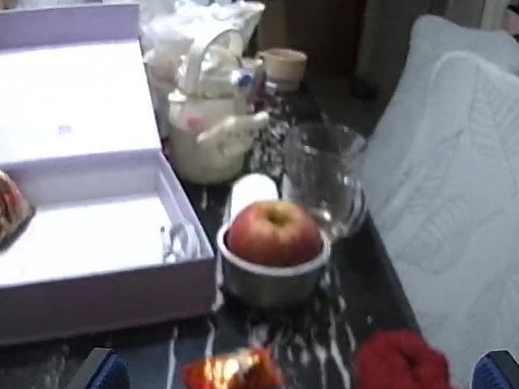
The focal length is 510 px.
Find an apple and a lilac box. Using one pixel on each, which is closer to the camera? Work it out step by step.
Apple: pixel (277, 233), depth ≈ 40.0 cm
Lilac box: pixel (67, 122), depth ≈ 54.3 cm
Comparison: 40.0 < 54.3
Closer: apple
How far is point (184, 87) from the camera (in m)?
0.558
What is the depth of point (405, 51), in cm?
333.7
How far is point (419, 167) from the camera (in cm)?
67.5
